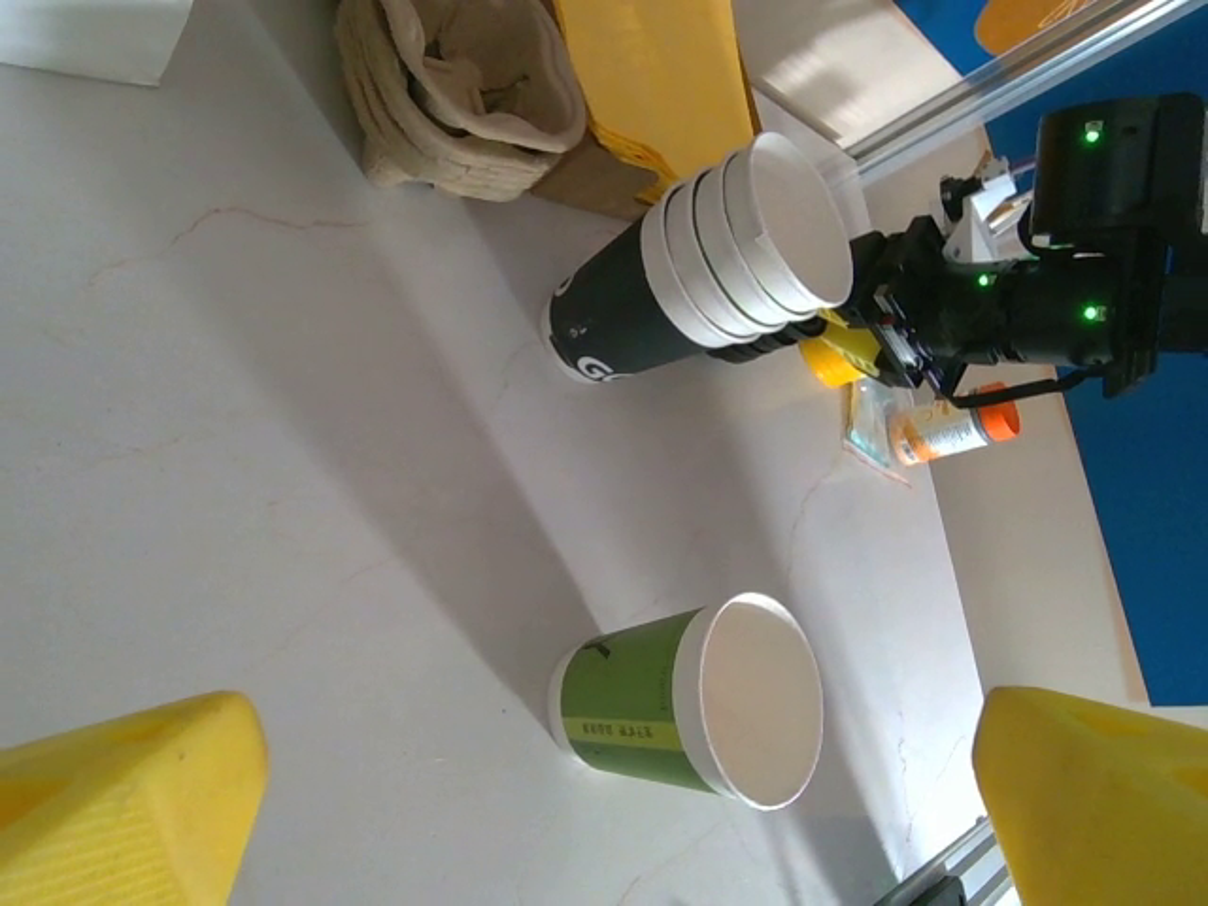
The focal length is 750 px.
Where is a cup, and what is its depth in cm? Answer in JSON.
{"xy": [699, 699], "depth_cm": 28.5}
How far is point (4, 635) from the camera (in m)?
0.23
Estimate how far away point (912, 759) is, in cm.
60.5
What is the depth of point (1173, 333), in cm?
33.4
